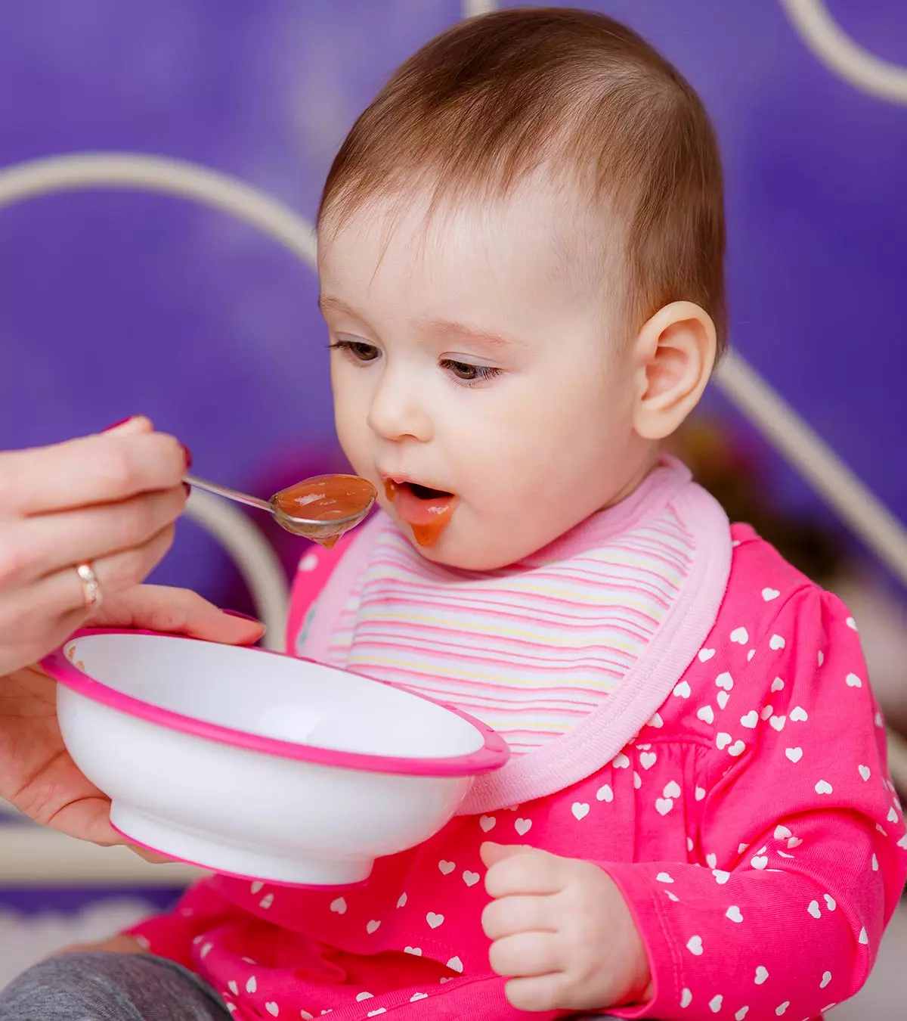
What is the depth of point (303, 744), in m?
0.714
